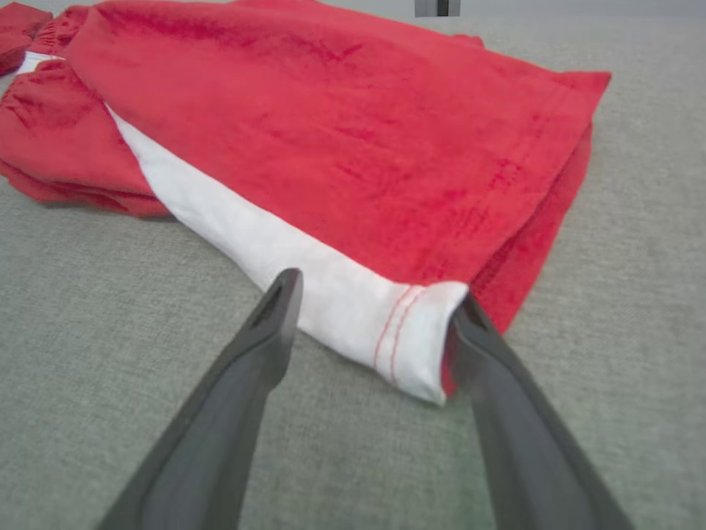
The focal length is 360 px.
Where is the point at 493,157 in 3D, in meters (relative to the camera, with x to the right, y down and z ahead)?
(0.050, -0.038, 0.124)

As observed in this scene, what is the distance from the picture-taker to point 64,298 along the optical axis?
143 millimetres

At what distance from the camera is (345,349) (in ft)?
0.337

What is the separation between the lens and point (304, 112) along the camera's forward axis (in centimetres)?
14.2

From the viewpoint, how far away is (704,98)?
156mm

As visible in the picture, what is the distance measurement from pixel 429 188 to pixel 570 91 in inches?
2.90

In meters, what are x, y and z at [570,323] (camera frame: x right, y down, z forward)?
(0.064, 0.017, 0.102)

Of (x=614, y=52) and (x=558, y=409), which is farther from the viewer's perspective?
(x=614, y=52)

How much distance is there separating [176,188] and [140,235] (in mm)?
29

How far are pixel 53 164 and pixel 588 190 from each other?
0.216 metres

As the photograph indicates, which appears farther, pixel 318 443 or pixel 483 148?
pixel 483 148

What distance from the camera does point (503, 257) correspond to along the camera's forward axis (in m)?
0.115

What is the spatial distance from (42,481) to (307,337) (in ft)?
0.288

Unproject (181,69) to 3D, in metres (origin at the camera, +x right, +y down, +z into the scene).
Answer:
(-0.080, -0.091, 0.168)

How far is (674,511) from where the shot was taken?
0.242ft

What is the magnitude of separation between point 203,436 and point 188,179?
4.16 inches

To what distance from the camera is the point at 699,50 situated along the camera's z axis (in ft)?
0.628

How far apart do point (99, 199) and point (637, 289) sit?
8.31 inches

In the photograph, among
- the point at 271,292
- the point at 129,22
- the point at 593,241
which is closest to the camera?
the point at 271,292

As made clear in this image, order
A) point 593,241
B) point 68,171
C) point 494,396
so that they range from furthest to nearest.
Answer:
1. point 68,171
2. point 593,241
3. point 494,396

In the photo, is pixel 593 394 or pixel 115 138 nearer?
pixel 593 394

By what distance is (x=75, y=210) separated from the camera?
0.567ft

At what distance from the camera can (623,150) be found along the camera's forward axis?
139mm
